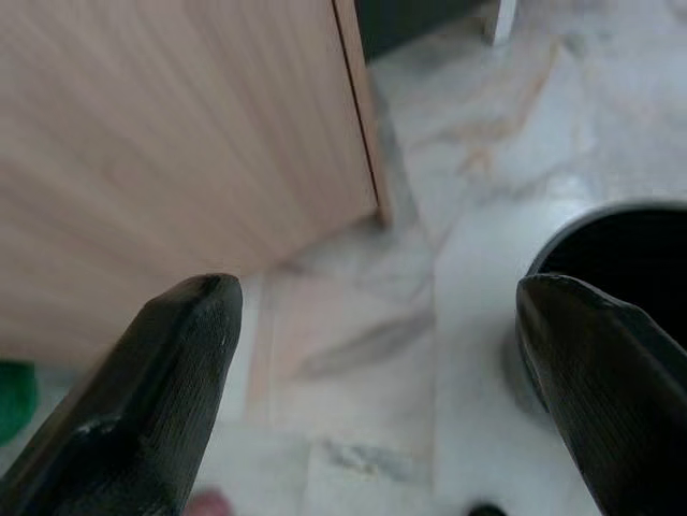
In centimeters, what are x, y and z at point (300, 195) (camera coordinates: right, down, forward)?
(-6.5, -8.5, 59.9)

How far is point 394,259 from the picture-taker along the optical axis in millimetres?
803

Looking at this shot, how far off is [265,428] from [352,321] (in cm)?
23.2

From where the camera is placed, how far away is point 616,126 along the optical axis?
2.694ft

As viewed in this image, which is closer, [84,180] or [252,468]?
[84,180]

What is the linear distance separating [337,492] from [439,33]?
3.057 ft

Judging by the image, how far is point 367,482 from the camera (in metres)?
0.674

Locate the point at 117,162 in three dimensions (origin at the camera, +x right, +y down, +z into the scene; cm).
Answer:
(-21.8, -8.9, 40.9)

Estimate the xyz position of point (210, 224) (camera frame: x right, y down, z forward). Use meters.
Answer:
(-0.177, -0.042, 0.562)

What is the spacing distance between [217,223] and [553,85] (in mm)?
723

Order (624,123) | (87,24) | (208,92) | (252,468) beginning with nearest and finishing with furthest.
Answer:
(87,24) < (208,92) < (252,468) < (624,123)

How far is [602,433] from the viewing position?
0.072 meters

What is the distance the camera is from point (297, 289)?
0.816m

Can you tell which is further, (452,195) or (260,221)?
(452,195)

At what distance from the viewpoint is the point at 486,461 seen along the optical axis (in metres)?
0.660

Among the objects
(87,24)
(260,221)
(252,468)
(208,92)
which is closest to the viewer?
(87,24)

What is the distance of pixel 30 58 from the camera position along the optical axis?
0.298 m

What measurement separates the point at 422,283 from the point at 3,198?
23.62 inches

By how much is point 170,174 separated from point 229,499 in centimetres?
53.7

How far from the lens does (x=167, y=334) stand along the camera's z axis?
6.7cm

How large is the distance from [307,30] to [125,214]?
0.902ft

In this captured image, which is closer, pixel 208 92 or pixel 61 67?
pixel 61 67

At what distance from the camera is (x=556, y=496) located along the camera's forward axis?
24.87 inches
